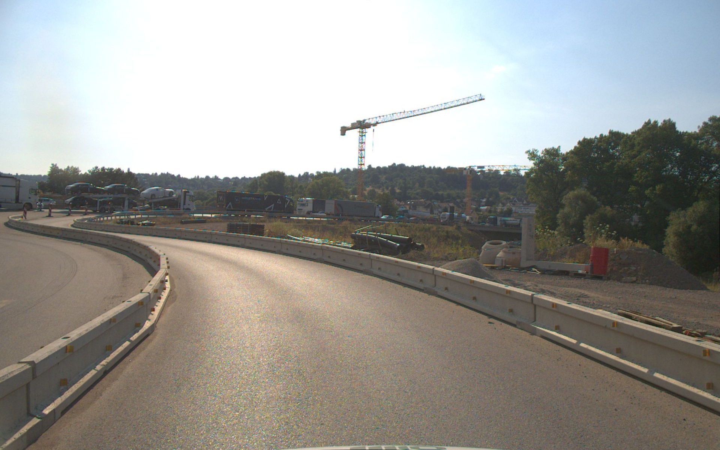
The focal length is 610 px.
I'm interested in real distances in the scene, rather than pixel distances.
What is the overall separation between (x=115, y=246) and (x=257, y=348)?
21.0 metres

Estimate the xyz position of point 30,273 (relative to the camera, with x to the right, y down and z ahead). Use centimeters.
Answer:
(-919, 135, 1661)

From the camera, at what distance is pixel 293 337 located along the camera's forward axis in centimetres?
796

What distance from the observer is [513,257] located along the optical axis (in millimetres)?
24387

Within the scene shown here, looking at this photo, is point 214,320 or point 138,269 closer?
point 214,320

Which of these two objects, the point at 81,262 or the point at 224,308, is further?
the point at 81,262

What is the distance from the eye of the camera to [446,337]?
787 cm

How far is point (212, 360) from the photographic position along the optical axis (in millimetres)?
6682

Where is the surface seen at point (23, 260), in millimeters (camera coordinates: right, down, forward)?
(-11686, 1263, 20666)

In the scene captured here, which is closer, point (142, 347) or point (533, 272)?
point (142, 347)

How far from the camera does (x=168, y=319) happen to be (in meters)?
9.32

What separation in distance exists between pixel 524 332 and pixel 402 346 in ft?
6.24

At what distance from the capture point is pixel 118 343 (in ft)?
21.7

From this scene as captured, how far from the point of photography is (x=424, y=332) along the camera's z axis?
8.23m

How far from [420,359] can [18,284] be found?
11.2 meters

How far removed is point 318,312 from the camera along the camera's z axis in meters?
9.86

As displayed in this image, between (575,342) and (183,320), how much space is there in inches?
223

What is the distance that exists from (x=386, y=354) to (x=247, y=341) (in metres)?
1.87

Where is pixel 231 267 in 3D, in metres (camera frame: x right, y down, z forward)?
(-3.98, 1.31, 17.97)

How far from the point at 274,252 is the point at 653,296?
45.9 ft

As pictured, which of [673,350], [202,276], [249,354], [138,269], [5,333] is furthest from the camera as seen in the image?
[138,269]

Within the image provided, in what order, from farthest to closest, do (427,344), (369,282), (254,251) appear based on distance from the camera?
(254,251) → (369,282) → (427,344)

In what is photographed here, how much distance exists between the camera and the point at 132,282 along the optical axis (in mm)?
14568
